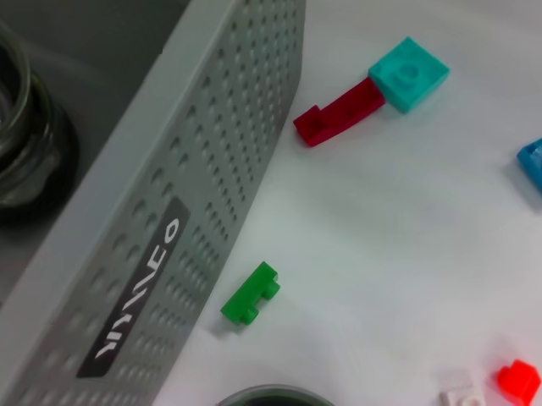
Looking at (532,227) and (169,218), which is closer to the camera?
(169,218)

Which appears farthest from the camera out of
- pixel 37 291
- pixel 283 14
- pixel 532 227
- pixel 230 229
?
pixel 532 227

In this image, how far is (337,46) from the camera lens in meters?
0.31

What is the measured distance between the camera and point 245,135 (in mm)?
204

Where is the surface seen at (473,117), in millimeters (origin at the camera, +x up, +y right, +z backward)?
(49, 115, -286)

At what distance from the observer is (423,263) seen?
0.26 metres

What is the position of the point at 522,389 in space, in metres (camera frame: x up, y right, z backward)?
(-0.079, 0.111, -0.224)

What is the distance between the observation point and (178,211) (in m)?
0.16

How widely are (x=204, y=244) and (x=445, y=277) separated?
0.13 meters

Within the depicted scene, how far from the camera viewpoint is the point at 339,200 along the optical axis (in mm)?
273

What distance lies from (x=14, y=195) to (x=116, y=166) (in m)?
0.16

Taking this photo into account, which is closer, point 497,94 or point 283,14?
point 283,14

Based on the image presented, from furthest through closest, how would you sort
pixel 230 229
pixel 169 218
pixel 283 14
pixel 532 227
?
pixel 532 227 → pixel 230 229 → pixel 283 14 → pixel 169 218

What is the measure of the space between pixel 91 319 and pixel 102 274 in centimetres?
1.4

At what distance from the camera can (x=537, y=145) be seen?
26.6cm

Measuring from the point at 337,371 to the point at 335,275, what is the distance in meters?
0.05

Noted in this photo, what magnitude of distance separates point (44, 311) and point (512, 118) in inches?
10.40

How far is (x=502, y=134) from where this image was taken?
0.923 ft

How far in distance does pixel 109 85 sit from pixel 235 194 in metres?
0.13

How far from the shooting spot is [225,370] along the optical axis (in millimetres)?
247

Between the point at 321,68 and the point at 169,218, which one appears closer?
the point at 169,218

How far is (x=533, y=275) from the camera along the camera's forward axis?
25.5cm

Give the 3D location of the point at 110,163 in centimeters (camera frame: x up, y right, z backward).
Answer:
(0.9, -3.3, -11.1)
